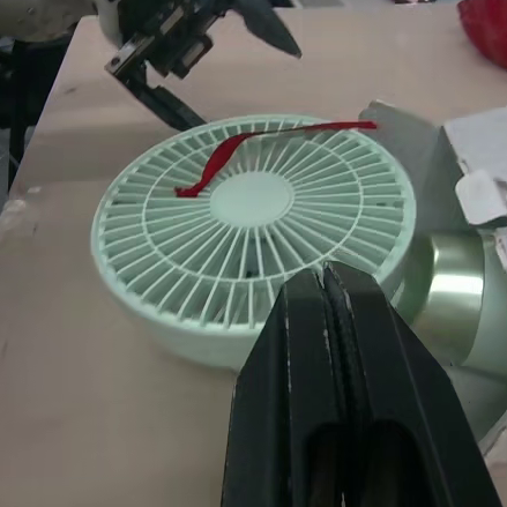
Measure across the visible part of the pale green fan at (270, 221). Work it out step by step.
Physical size ≈ 12.2 cm
Opposite edges: (114, 295), (396, 162)
Size in the image = √((396 - 114)² + (295 - 162)²) = 312 px
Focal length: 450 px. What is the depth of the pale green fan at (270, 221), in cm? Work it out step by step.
Depth = focal length · physical size / size in the image = 450 · 12.2 / 312 = 17.6 cm
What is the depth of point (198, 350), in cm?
15.7
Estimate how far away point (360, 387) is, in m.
0.06
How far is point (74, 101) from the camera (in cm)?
35.2
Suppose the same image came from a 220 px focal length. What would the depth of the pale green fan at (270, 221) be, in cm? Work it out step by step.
Depth = focal length · physical size / size in the image = 220 · 12.2 / 312 = 8.6 cm
